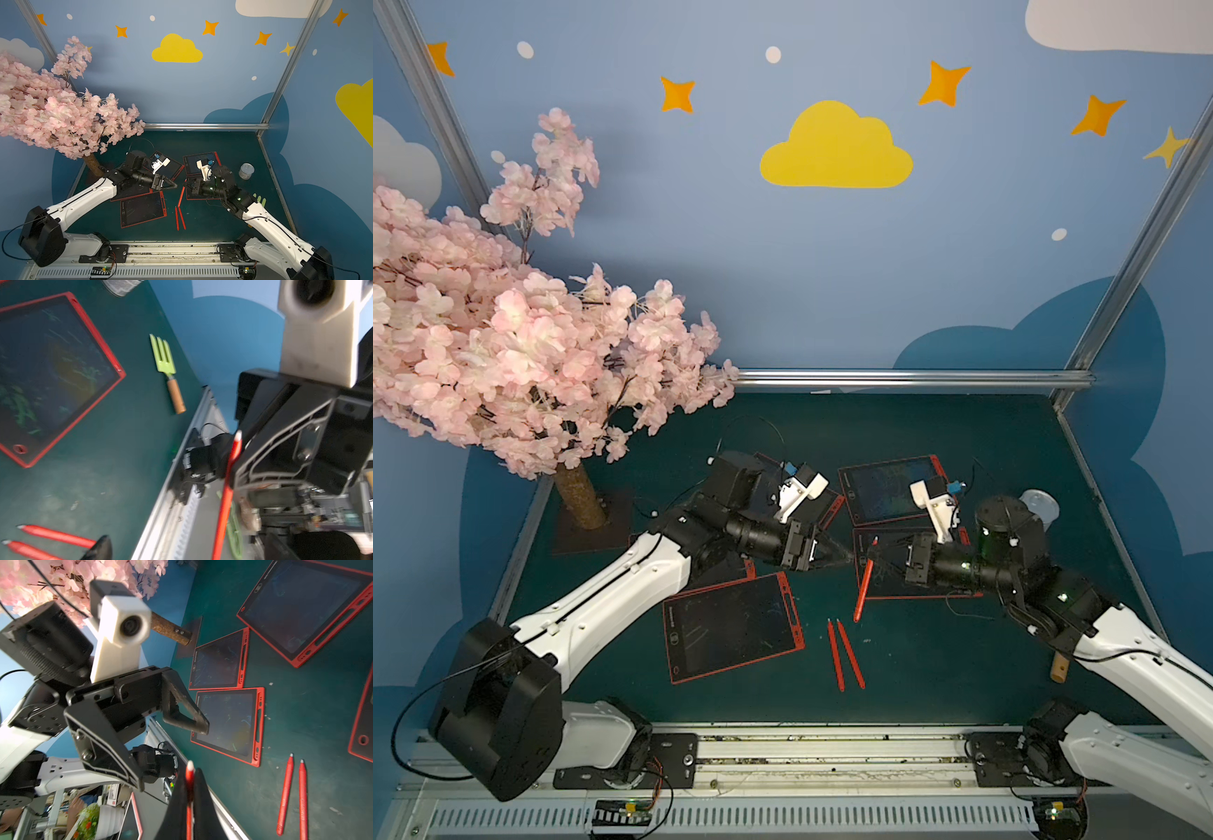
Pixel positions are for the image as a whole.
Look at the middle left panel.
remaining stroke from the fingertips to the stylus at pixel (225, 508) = 0.03 meters
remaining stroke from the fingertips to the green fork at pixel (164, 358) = 0.44 meters
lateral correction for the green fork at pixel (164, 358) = left
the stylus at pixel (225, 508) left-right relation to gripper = right
